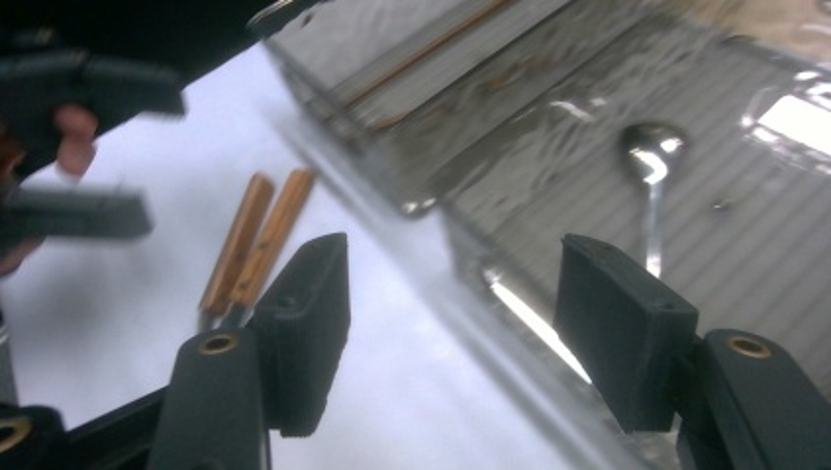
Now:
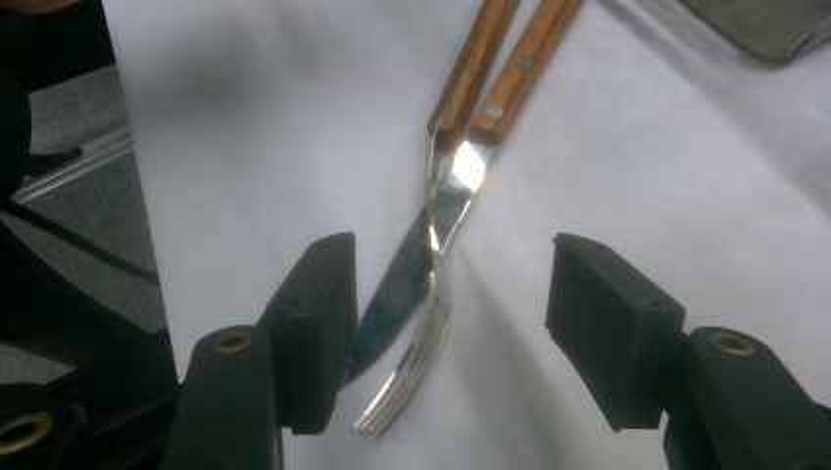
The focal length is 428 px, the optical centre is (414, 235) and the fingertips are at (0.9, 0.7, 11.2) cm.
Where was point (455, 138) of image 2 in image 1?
[220, 309]
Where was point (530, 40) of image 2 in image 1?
[268, 229]
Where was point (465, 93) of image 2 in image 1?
[222, 278]
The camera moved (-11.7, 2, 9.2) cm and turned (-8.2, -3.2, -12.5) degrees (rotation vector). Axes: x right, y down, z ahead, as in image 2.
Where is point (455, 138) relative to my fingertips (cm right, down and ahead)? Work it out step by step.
Same point in image 1: (220, 309)
Lens distortion: small
With the camera's turn undone = (220, 309) rotated by (8.2, 3.2, 12.5) degrees = (245, 207)
Disparity in x = 245 − 455 = -210 px
Pixels from centre = 245 − 414 = -169 px
Depth = (focal length × move right − pixels from centre × move ahead) / disparity = (428 × (-11.7) − (-169) × 9.2) / (-210) = (-5007.6 − (-1554.8)) / (-210) = -3452.8 / (-210) = 16.4 cm
Right of the camera = (x − centre x) × depth / focal length = (455 − 414) × 16.4 / 428 = 1.6 cm
Down from the camera = (y − centre y) × depth / focal length = (138 − 235) × 16.4 / 428 = -3.7 cm
From the fingertips = (right, down, depth) − fingertips = (1.6, -3.7, 16.4) − (0.9, 0.7, 11.2) = (0.7, -4.4, 5.2) cm
Between the fingers? no
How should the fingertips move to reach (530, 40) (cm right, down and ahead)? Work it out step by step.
Same point in image 1: (268, 229)
Lens distortion: small
With the camera's turn undone = (268, 229) rotated by (8.2, 3.2, 12.5) degrees = (303, 139)
Disparity in x = 303 − 530 = -227 px
Pixels from centre = 303 − 414 = -111 px
Depth = (focal length × move right − pixels from centre × move ahead) / disparity = (428 × (-11.7) − (-111) × 9.2) / (-227) = (-5007.6 − (-1021.2)) / (-227) = -3986.4 / (-227) = 17.6 cm
Right of the camera = (x − centre x) × depth / focal length = (530 − 414) × 17.6 / 428 = 4.8 cm
Down from the camera = (y − centre y) × depth / focal length = (40 − 235) × 17.6 / 428 = -8.0 cm
From the fingertips = (right, down, depth) − fingertips = (4.8, -8.0, 17.6) − (0.9, 0.7, 11.2) = (3.9, -8.7, 6.4) cm
Between the fingers? no
